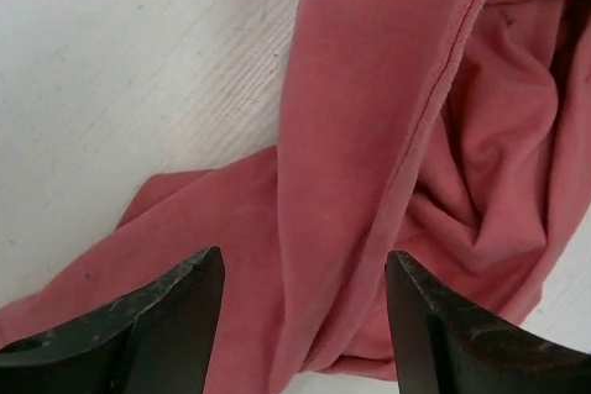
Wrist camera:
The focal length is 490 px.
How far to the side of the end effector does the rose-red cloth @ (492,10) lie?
8.1 cm to the right
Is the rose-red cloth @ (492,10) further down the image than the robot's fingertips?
no
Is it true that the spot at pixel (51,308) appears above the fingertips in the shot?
no
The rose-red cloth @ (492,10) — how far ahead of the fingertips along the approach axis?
around 12.2 cm
